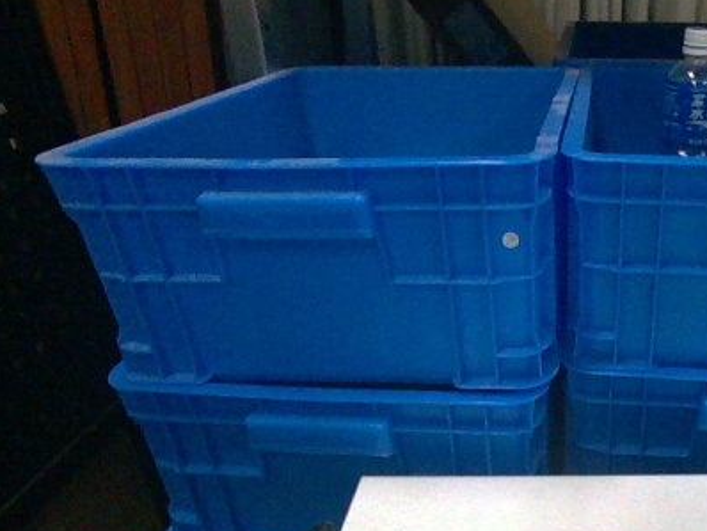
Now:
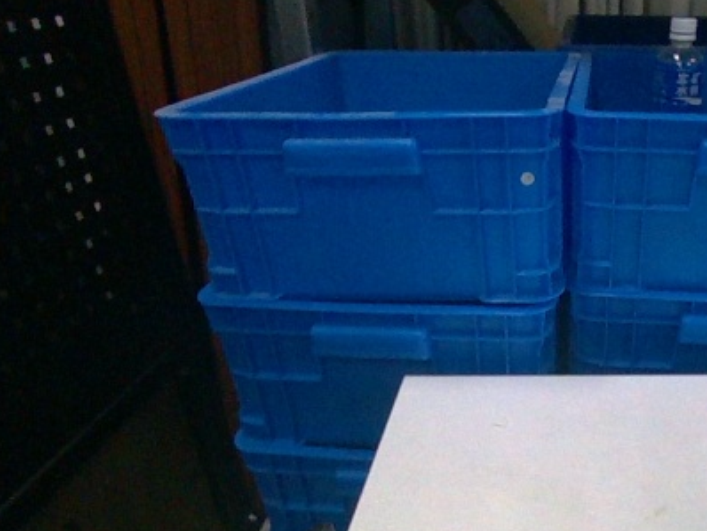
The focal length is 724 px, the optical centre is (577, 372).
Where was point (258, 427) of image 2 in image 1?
[191, 526]
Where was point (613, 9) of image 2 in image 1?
[616, 15]
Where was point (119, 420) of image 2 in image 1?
[57, 484]
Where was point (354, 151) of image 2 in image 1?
[288, 209]
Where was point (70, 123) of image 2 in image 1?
out of view
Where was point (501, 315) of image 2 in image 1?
[481, 403]
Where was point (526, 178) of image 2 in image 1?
[509, 239]
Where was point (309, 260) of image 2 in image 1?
[242, 336]
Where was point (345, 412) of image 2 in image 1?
[294, 511]
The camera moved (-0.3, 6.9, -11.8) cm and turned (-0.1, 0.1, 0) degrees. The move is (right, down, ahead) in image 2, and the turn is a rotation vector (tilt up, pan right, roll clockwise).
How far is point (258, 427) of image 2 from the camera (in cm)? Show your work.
In image 1: (191, 526)
Lens distortion: small
Corrected for the turn = (191, 526) rotated by (0.1, -0.1, 0) degrees = (190, 525)
Shift in y = 525 - 427 = 98 px
Pixels from centre = 525 - 372 = 153 px
Depth = (focal length * move down - pixels from centre * move ahead) / shift = (724 * 6.9 - 153 * (-11.8)) / 98 = (4995.6 - (-1805.4)) / 98 = 6801 / 98 = 69.4 cm
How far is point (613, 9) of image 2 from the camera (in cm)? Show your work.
In image 1: (616, 15)
Lens distortion: small
Corrected for the turn = (616, 15) rotated by (0.1, -0.1, 0) degrees = (615, 13)
Shift in y = 13 - 9 = 4 px, too small to triangulate
Estimated depth ≈ 190.2 cm
